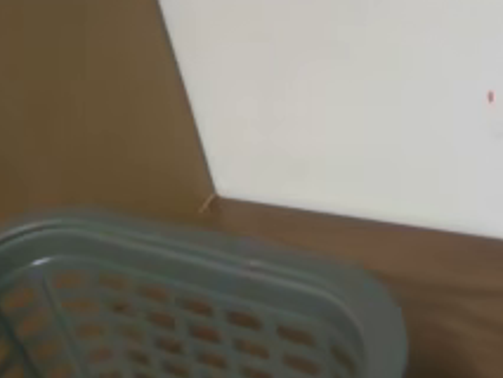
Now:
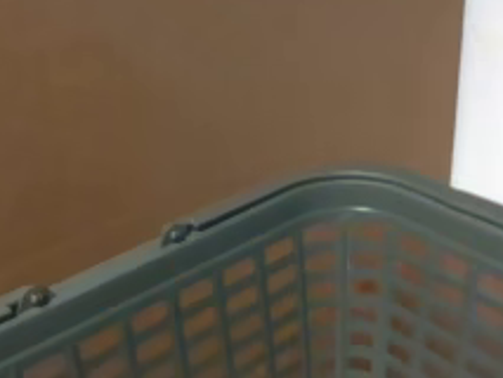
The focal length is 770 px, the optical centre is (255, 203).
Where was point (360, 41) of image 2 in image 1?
[37, 48]
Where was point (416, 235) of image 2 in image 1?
[111, 271]
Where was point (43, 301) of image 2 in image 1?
out of view
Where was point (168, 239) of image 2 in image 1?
out of view
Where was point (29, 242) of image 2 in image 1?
out of view
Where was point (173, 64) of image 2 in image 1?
out of view
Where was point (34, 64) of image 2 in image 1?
out of view
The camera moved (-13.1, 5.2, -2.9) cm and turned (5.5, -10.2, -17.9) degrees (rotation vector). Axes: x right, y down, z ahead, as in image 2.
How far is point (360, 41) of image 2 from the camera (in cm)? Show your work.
Match in image 1: (37, 48)
Lens distortion: small
Corrected for the turn = (37, 48) rotated by (-5.5, 10.2, 17.9) degrees = (224, 90)
Shift in x = 224 - 360 = -136 px
Pixels from centre = 224 - 255 = -31 px
Depth = (focal length · move right - pixels from centre · move ahead) / shift = (770 · (-13.1) - (-31) · (-2.9)) / (-136) = (-10087 - 89.9) / (-136) = -10176.9 / (-136) = 74.8 cm
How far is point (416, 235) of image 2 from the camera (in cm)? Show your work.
Match in image 1: (111, 271)
Lens distortion: small
Corrected for the turn = (111, 271) rotated by (-5.5, 10.2, 17.9) degrees = (222, 317)
Shift in x = 222 - 416 = -194 px
Pixels from centre = 222 - 255 = -33 px
Depth = (focal length · move right - pixels from centre · move ahead) / shift = (770 · (-13.1) - (-33) · (-2.9)) / (-194) = (-10087 - 95.7) / (-194) = -10182.7 / (-194) = 52.5 cm
